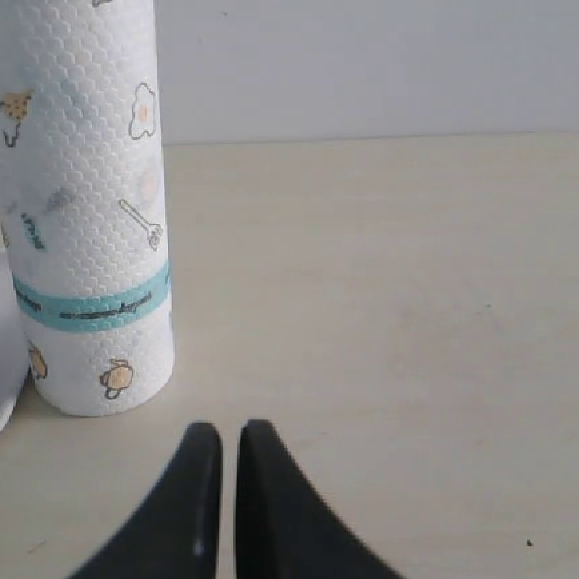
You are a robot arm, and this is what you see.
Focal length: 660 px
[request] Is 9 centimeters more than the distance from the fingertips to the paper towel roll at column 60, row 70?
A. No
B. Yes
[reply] A
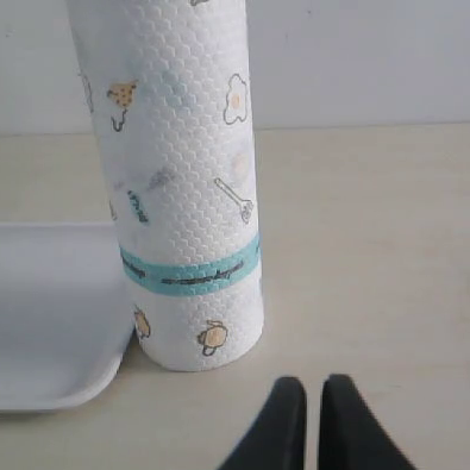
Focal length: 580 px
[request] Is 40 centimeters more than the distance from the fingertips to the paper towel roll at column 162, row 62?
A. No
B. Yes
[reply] B
